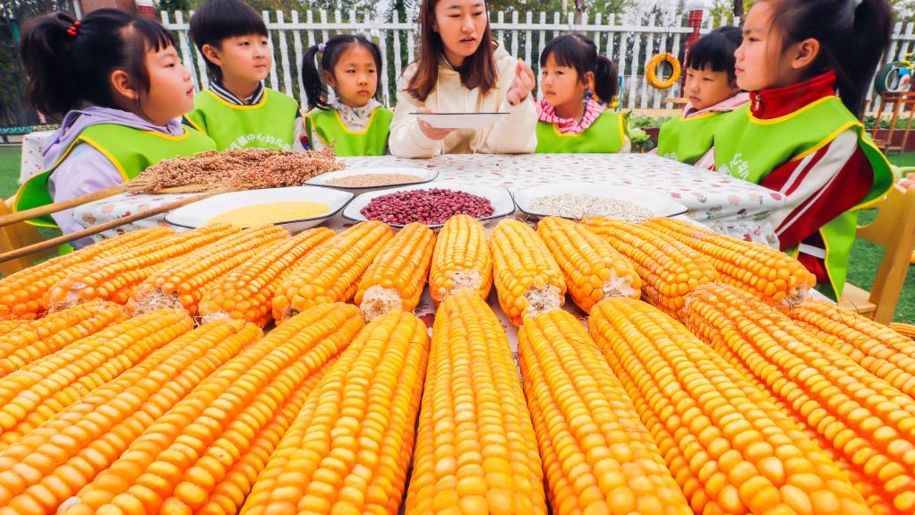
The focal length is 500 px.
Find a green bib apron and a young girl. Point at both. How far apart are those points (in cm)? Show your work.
Green bib apron: at (116, 152), depth ≈ 94.4 cm
Young girl: at (809, 115), depth ≈ 96.8 cm
Difference across the image ≈ 131.6 cm
Depth difference = 96.8 − 94.4 = 2.4 cm
Total distance = √(difference across the image² + depth difference²) = √(131.6² + 2.4²) = 131.6 cm
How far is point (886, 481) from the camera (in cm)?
34.6
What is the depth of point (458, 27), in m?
1.233
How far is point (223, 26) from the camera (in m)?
1.296
